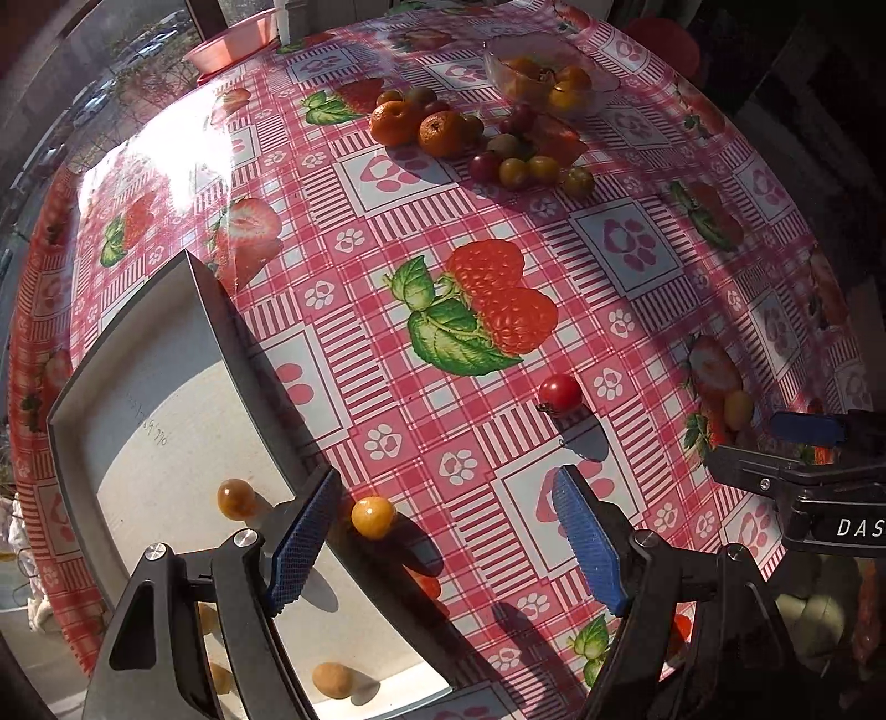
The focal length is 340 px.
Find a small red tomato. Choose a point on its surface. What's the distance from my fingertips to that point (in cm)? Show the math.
Where the fingertips would meet: at (445, 467), depth: about 13.1 cm
Small red tomato: at (561, 391), depth: about 16.0 cm
Ahead = object depth - fingertip depth = 16.0 - 13.1 = 2.9 cm
Right of the fingertips: about 5.6 cm
Down from the fingertips: about -2.8 cm
Distance = sqrt(ahead^2 + right^2 + down^2) = sqrt(2.9^2 + 5.6^2 + (-2.8)^2) = 6.9 cm
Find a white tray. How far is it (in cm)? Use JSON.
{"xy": [161, 414], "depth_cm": 16.1}
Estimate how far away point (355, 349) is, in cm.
17.9
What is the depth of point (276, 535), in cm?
7.2
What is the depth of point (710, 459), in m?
0.119
